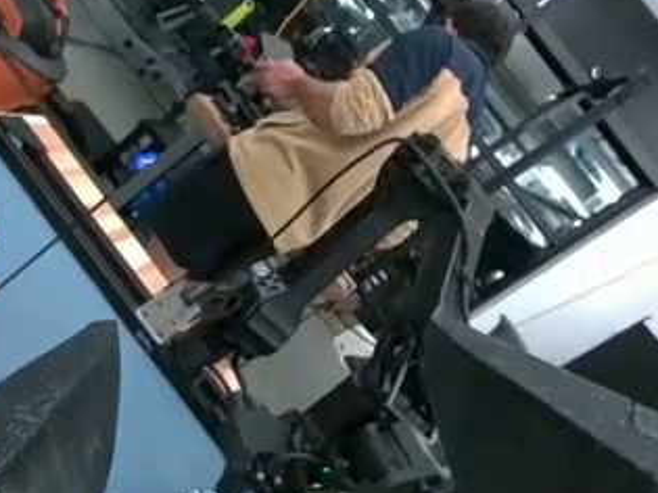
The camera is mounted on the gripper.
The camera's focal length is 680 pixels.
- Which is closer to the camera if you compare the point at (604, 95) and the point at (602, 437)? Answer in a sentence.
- Checking the point at (604, 95) against the point at (602, 437), the one with less depth is the point at (602, 437).
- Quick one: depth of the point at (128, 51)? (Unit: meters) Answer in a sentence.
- The distance from the camera to the point at (128, 51) is 4.00 metres.
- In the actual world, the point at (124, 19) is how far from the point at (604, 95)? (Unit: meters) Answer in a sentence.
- The point at (604, 95) lies at a distance from the point at (124, 19) of about 2.68 metres.
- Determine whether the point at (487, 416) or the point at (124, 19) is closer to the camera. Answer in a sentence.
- Of the point at (487, 416) and the point at (124, 19), nearest the camera position is the point at (487, 416).
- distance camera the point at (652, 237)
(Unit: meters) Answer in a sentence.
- The image puts the point at (652, 237) at a depth of 4.40 metres.
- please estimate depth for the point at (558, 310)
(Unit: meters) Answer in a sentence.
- From the look of it, the point at (558, 310) is 4.48 metres from the camera.
